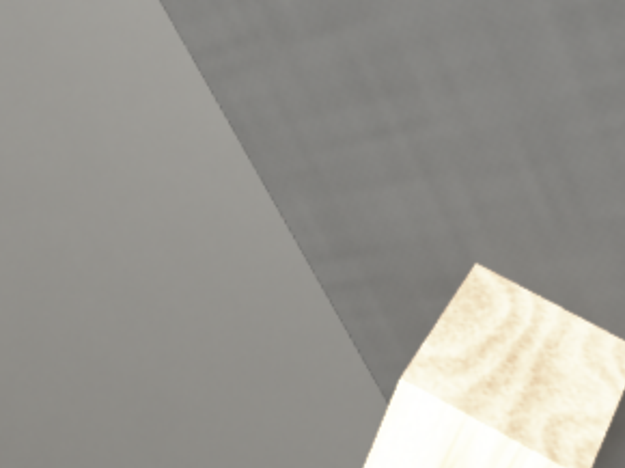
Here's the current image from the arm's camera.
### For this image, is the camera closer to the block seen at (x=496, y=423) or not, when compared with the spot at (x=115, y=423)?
Yep.

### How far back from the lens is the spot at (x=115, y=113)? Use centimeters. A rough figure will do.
Approx. 28 centimeters.

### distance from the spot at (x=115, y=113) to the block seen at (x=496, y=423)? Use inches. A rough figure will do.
Approx. 5 inches.

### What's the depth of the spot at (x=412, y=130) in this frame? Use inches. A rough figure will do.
Approx. 9 inches.

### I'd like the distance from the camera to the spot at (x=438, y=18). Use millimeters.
Approx. 221 millimeters.

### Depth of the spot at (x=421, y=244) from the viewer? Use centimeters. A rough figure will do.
Approx. 26 centimeters.

